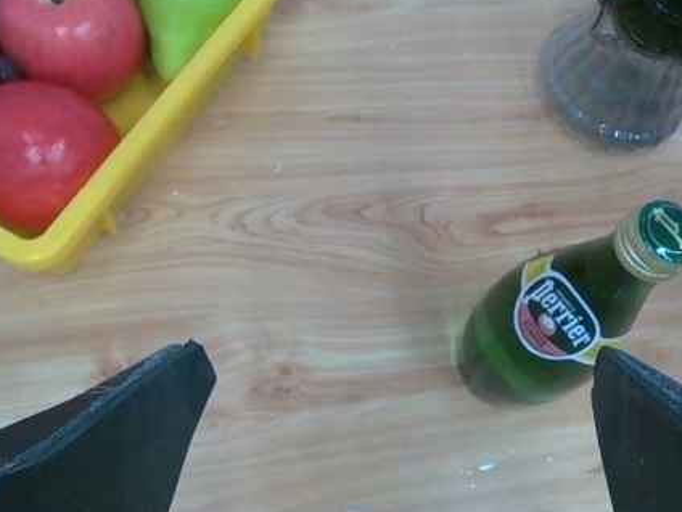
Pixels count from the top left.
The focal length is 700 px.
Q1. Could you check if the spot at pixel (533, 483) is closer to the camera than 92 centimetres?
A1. yes

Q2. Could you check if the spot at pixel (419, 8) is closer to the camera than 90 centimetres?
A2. yes

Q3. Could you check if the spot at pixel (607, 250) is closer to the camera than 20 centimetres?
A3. no

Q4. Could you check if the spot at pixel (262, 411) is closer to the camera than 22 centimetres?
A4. no

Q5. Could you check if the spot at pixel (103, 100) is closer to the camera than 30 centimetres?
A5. no

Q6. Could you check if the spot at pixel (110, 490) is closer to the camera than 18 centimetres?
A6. yes

